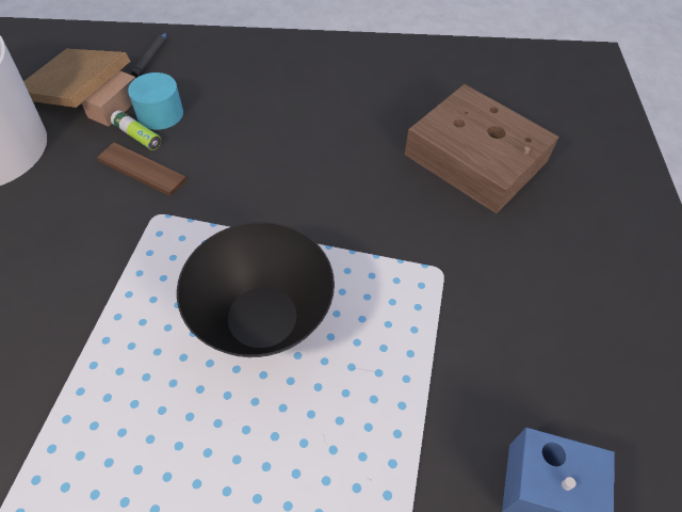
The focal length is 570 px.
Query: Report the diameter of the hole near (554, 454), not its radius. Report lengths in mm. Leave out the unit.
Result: 18
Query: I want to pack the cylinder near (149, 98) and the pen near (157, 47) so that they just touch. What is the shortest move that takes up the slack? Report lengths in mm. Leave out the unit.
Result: 46
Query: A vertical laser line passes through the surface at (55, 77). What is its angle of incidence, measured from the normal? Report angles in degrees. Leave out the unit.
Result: 17
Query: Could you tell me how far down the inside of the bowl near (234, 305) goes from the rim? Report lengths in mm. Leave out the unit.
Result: 57
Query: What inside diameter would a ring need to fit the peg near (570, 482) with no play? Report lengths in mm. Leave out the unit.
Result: 7
